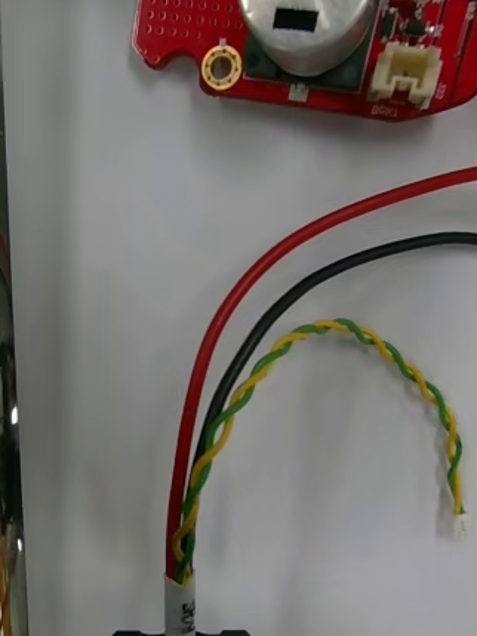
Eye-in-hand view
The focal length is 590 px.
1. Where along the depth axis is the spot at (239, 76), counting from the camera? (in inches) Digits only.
3.5
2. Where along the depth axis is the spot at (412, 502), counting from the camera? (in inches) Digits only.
4.4
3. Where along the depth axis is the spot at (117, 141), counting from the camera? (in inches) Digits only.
3.8
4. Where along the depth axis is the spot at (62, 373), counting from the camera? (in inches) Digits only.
4.2
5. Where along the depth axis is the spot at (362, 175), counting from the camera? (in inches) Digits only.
3.9
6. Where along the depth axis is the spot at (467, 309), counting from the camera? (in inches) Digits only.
4.1
